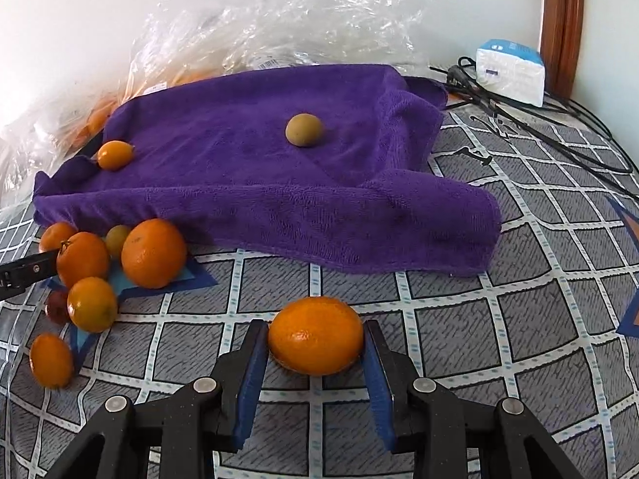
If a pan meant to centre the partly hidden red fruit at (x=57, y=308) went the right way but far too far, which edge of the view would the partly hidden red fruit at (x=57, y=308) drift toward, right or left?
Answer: Right.
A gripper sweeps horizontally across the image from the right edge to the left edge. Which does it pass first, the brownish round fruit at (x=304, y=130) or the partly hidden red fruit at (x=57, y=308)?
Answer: The brownish round fruit.
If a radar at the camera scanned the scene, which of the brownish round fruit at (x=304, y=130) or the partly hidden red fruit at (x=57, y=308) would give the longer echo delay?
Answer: The brownish round fruit.
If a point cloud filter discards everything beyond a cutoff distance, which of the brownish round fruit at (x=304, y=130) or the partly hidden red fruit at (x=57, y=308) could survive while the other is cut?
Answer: The partly hidden red fruit.
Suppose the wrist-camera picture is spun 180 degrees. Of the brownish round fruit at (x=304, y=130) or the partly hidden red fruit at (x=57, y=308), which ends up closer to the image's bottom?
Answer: The brownish round fruit.
